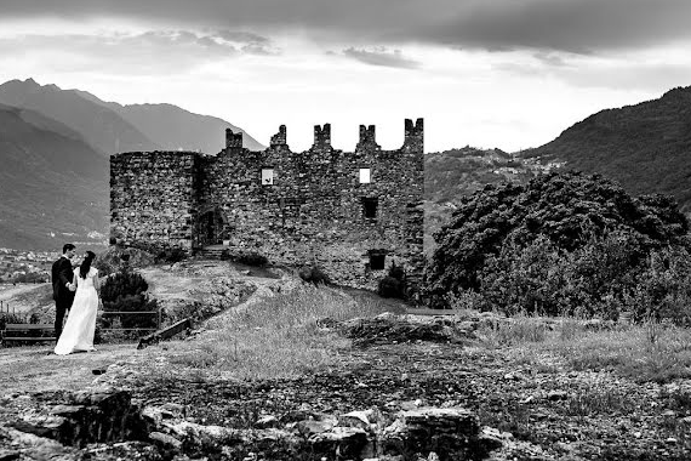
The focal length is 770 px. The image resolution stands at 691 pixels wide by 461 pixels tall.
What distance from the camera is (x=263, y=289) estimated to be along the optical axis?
31.7 m

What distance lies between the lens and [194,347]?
48.8ft

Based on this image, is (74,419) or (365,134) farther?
(365,134)

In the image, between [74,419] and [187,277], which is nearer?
[74,419]

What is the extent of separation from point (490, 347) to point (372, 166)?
25816 mm

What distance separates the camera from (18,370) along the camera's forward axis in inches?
525

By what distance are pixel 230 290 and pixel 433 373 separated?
742 inches

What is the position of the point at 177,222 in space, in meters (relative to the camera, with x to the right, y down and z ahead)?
(-8.40, -0.39, 38.23)

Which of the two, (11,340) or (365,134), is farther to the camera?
(365,134)

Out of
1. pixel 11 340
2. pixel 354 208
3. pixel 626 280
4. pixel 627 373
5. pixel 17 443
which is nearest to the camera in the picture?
pixel 17 443

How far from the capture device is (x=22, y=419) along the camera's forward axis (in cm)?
738

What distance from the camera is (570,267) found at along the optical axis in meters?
23.2

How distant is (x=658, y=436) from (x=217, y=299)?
21.2 meters

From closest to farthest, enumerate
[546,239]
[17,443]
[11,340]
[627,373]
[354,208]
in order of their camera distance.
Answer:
[17,443] < [627,373] < [11,340] < [546,239] < [354,208]

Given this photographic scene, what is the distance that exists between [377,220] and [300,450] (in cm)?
3206

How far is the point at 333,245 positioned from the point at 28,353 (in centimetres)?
2427

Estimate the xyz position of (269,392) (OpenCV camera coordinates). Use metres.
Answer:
(-1.01, 2.13, 10.28)

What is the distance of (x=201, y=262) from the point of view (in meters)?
36.5

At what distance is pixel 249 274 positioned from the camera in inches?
1392

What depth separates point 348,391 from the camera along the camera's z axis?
10387mm

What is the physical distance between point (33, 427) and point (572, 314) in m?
16.6

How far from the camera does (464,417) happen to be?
802 centimetres

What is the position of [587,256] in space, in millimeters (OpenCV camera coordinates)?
(7195, 761, 23822)
